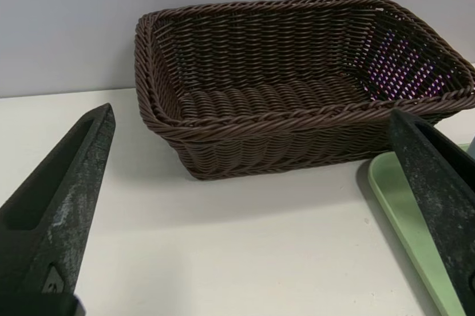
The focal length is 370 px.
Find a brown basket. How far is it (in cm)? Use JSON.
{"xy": [274, 79], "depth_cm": 46.1}
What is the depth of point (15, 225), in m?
0.075
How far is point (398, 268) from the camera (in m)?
0.292
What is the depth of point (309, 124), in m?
0.278
